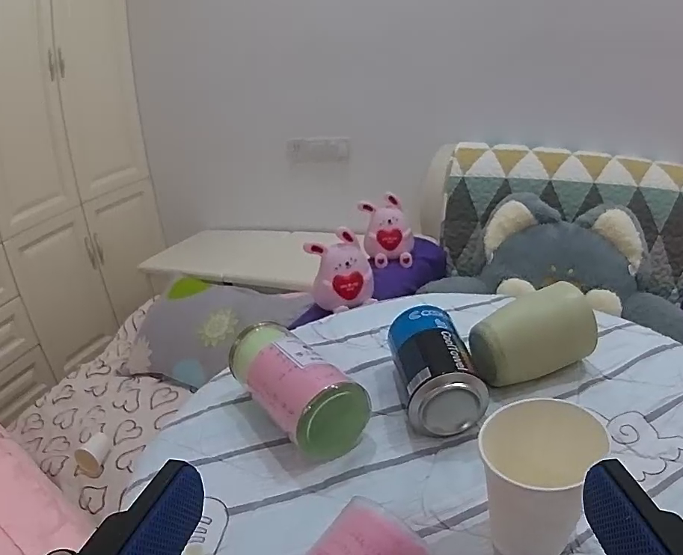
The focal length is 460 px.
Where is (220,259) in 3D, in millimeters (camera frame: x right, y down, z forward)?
(-421, -69, 1564)

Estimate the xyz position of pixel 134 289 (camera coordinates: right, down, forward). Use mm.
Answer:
(-963, 33, 1990)

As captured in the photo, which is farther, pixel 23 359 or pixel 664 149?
pixel 23 359

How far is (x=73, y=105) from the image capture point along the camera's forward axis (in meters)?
1.593

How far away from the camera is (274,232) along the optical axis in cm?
174.0

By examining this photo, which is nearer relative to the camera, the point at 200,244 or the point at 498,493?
the point at 498,493

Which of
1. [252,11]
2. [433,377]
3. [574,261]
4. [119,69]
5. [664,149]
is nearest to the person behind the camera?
[433,377]

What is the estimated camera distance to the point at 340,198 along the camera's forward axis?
1551 mm

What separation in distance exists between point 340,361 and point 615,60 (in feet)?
3.512

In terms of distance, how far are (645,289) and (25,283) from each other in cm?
200.8

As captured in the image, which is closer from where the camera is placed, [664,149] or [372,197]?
[664,149]

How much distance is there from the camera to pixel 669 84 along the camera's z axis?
0.884m

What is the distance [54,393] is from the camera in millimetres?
1219

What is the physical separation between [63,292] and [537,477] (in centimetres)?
191.3

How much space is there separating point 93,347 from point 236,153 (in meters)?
1.027

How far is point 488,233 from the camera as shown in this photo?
1016mm

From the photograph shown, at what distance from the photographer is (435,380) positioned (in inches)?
12.78

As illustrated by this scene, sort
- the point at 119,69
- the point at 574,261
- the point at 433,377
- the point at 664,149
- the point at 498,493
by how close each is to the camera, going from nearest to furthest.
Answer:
the point at 498,493, the point at 433,377, the point at 574,261, the point at 664,149, the point at 119,69

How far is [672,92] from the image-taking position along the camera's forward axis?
0.890 metres

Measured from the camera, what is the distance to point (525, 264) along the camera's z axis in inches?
36.34

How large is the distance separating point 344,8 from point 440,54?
0.347 meters

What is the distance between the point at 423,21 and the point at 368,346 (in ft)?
3.536

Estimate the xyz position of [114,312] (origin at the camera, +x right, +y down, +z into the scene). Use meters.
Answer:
(-1.027, 0.131, 1.901)
